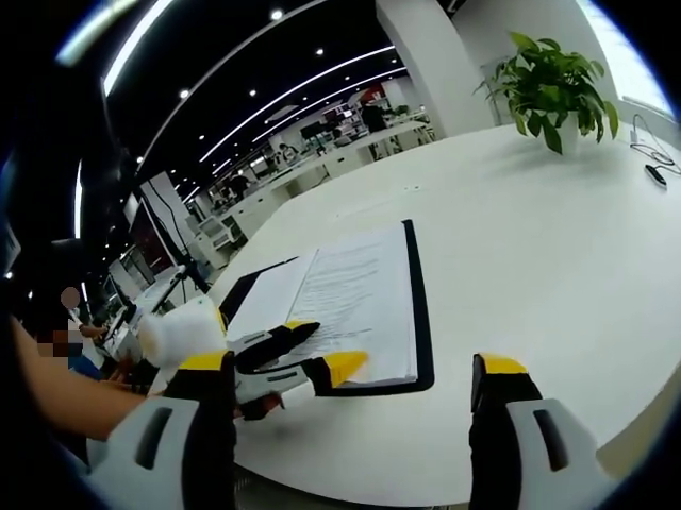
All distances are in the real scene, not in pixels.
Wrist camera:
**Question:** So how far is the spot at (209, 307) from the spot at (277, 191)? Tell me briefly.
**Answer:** Best guess: 2806 millimeters.

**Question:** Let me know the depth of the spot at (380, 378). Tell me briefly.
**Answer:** Approximately 186 millimeters.

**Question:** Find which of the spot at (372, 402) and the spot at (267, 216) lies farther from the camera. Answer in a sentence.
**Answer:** It's the spot at (267, 216).

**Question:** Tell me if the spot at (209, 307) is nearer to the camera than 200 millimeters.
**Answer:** yep

